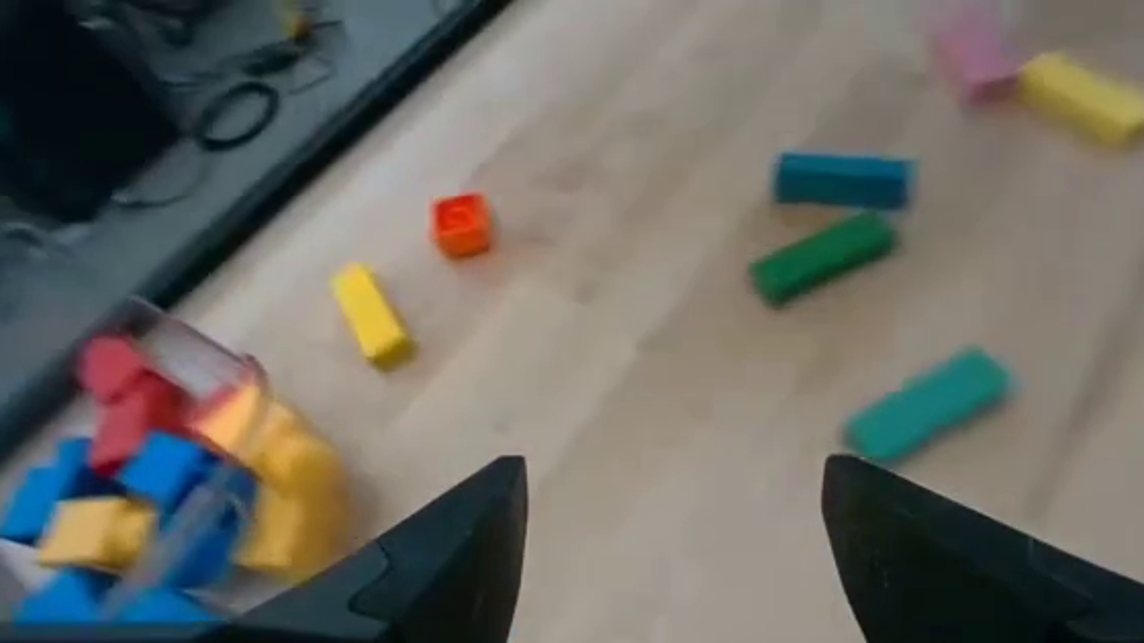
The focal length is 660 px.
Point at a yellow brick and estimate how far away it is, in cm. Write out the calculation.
Pixel: (1118, 111)
Edges: (1077, 125), (1099, 76)
Size in the image = sqrt((1099 - 1077)**2 + (125 - 76)**2) = 54 px
True size ~ 3.1 cm
Distance = focal length * true size / size in the image = 660 * 3.1 / 54 = 37.9 cm
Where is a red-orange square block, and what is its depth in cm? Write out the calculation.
Pixel: (460, 215)
Edges: (461, 196), (461, 256)
Size in the image = 256 - 196 = 60 px
True size ~ 3.9 cm
Distance = focal length * true size / size in the image = 660 * 3.9 / 60 = 42.9 cm
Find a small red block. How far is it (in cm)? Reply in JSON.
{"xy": [109, 368], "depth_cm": 38.1}
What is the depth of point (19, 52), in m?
1.859
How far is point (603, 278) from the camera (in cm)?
38.3
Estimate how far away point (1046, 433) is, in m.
0.284
